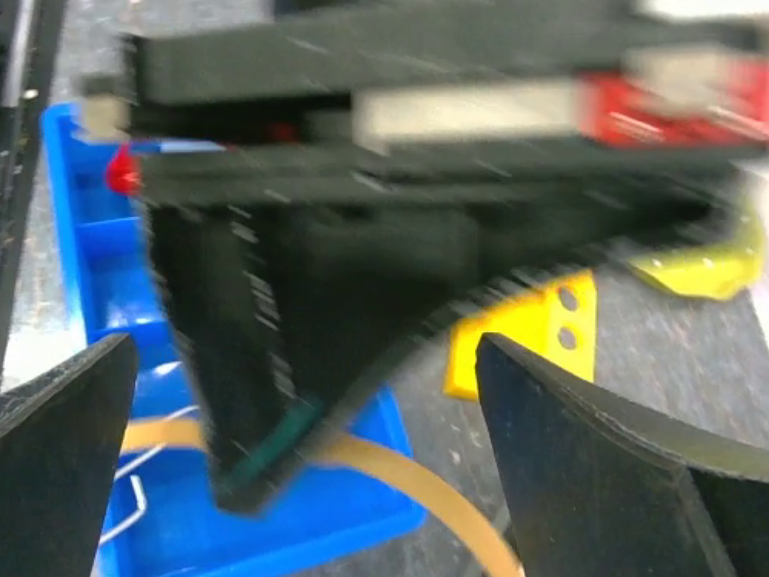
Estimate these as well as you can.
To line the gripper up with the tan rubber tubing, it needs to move 0.014 m right.
